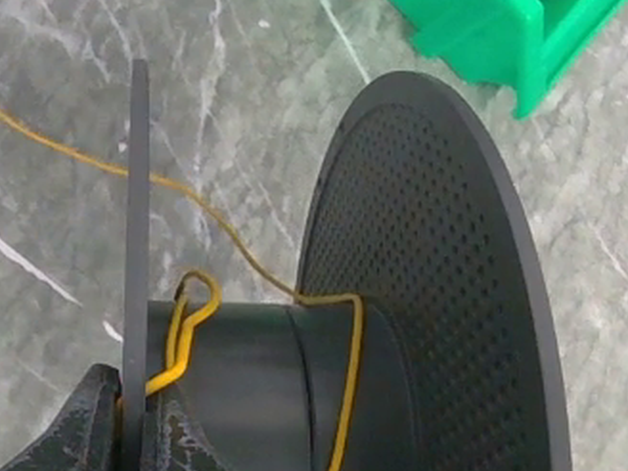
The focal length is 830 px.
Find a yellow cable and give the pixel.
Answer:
(33,133)

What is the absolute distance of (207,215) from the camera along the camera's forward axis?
0.39m

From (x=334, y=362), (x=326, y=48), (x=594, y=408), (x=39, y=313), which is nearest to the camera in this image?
(x=334, y=362)

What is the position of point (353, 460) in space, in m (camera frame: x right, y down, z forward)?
(0.008, 0.049, 0.182)

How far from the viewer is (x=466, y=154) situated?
6.32 inches

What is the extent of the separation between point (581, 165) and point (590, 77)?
0.158 ft

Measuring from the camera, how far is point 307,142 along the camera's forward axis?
0.41 meters

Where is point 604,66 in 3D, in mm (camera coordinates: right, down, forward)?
(150, -89, 475)

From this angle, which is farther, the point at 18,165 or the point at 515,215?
the point at 18,165

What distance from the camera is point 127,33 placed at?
1.260 ft

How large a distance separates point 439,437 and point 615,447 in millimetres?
311

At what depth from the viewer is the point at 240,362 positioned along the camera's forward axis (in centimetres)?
18.1

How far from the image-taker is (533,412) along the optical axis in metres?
0.14

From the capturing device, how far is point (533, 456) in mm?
140

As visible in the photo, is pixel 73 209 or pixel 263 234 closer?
pixel 73 209

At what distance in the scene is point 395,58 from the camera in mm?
432

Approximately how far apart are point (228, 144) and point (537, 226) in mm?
166

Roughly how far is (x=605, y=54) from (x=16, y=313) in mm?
336
